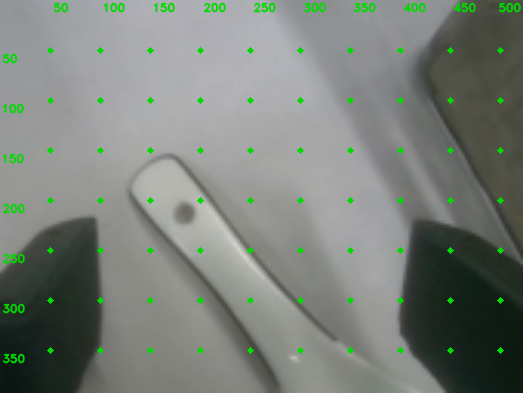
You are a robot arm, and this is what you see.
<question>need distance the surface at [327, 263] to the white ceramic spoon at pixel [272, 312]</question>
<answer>21 millimetres</answer>
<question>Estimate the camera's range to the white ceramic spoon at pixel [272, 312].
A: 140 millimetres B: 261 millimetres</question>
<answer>A</answer>
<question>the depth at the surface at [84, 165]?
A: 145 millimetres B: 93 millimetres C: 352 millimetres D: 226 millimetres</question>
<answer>A</answer>
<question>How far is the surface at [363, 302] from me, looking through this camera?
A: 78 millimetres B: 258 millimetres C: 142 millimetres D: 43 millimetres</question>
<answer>C</answer>
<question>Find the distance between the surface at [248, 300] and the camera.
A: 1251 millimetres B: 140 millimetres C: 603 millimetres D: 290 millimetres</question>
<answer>B</answer>
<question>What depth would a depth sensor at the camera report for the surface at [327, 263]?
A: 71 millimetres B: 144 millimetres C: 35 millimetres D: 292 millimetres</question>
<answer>B</answer>
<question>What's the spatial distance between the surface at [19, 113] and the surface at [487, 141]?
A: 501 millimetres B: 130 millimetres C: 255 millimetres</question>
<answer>B</answer>
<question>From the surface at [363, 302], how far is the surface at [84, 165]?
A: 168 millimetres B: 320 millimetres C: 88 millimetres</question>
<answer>C</answer>
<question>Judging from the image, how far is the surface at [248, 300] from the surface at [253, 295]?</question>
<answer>2 millimetres</answer>
